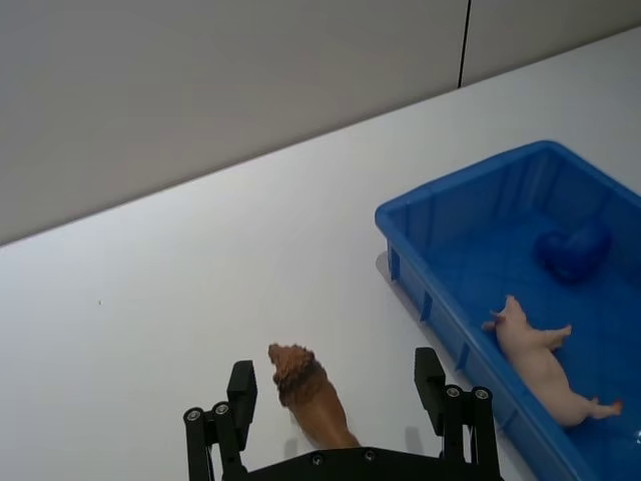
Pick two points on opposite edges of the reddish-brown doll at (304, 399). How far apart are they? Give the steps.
True size ≈ 3.1 cm
Opposite edges: (286, 408), (334, 387)
Apparent size = √((334 − 286)² + (408 − 387)²) = 52 px
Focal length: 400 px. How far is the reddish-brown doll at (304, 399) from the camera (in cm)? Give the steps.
Distance = focal length × true size ÷ apparent size = 400 × 3.1 ÷ 52 = 23.8 cm
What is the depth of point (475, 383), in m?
0.266
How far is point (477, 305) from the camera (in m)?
0.313
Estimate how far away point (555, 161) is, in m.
0.334
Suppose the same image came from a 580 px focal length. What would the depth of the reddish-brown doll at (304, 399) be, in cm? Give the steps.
Distance = focal length × true size ÷ apparent size = 580 × 3.1 ÷ 52 = 34.6 cm
